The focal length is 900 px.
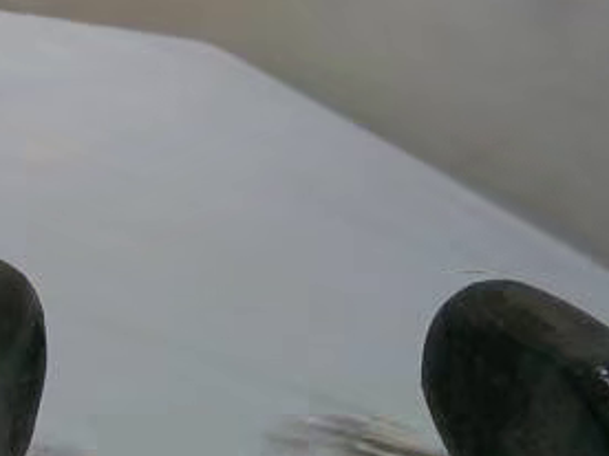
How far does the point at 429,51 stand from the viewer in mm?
952

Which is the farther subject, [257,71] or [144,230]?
[257,71]

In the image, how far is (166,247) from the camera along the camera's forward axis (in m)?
0.441

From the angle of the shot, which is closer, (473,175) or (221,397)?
(221,397)

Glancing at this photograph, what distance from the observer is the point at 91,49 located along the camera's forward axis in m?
0.800

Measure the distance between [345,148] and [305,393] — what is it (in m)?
0.460

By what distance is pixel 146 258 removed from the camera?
0.423 metres

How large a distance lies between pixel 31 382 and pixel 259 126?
0.690 m

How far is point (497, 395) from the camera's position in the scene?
9.1 centimetres

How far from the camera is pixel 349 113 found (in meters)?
1.028

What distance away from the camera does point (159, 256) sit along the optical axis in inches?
16.94

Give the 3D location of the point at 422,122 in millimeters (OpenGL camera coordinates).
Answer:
(120, 109, -961)

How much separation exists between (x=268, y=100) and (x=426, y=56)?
212 mm

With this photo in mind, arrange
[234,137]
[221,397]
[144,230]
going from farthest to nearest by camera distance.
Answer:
[234,137] > [144,230] > [221,397]

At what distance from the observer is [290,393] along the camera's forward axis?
34.9 centimetres

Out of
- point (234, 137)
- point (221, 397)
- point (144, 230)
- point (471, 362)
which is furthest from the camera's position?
point (234, 137)

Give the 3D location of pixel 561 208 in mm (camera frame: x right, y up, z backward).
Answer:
(241, 18, -896)

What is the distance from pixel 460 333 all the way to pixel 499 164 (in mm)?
836

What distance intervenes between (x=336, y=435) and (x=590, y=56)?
0.647 meters

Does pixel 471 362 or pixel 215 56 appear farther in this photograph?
pixel 215 56

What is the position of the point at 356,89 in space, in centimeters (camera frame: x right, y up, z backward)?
(5.5, 15.4, -102.2)

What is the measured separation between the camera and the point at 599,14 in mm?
877
